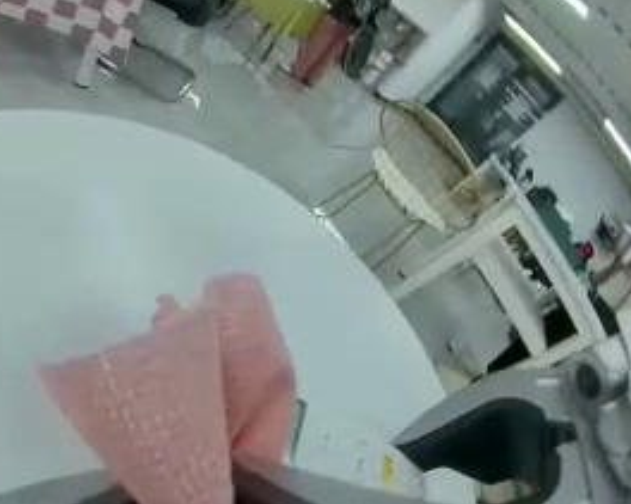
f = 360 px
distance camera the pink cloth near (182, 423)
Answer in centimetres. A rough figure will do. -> 7 centimetres
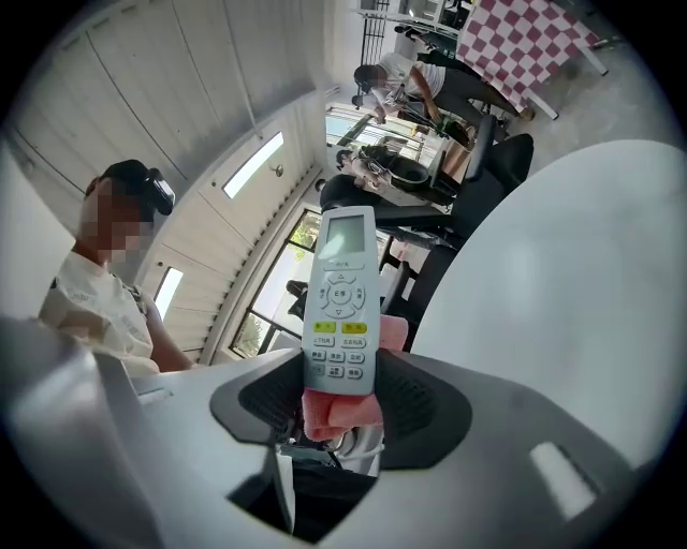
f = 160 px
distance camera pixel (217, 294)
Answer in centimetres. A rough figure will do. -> 248 centimetres
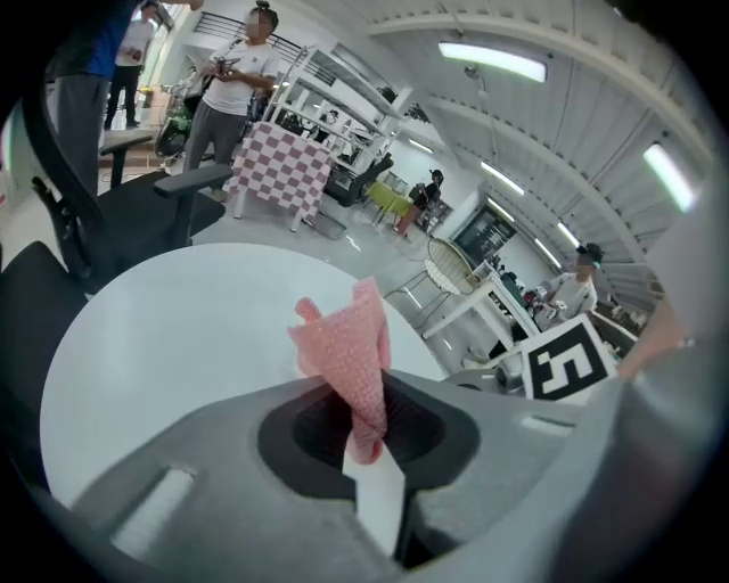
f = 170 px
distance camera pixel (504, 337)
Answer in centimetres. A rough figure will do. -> 103 centimetres
